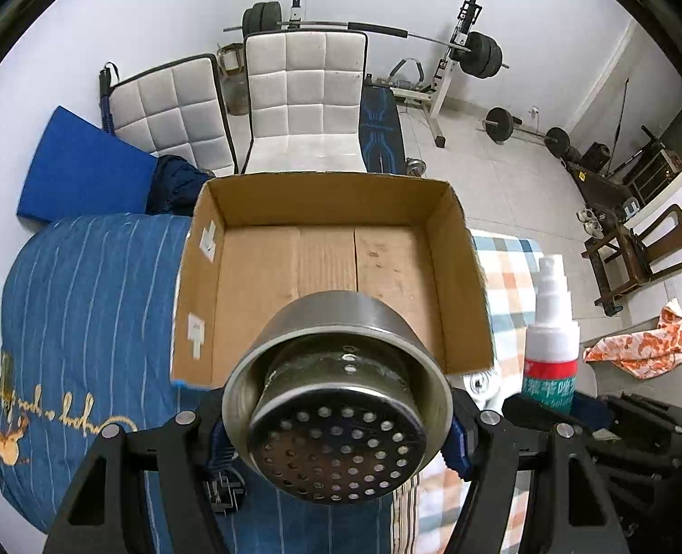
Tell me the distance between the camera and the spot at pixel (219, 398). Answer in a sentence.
The scene depth at the spot at pixel (219, 398) is 9.0 cm.

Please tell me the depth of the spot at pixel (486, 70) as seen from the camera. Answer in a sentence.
The z-distance from the camera to the spot at pixel (486, 70) is 112.7 cm.

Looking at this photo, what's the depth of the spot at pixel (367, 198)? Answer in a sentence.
From the viewpoint of this photo, the spot at pixel (367, 198) is 37.7 cm away.

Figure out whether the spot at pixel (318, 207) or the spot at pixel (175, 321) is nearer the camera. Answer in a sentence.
Between the spot at pixel (175, 321) and the spot at pixel (318, 207), the lens is nearest to the spot at pixel (175, 321).

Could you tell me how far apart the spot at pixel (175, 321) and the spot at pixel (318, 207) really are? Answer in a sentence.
As the crow flies, the spot at pixel (175, 321) to the spot at pixel (318, 207) is 24.4 cm.

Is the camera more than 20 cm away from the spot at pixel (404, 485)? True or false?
True.

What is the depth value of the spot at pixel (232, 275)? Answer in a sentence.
The photo places the spot at pixel (232, 275) at a depth of 38.1 cm.

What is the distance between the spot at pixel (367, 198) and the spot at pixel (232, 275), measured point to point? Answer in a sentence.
The distance separating the spot at pixel (367, 198) and the spot at pixel (232, 275) is roughly 22.0 cm.

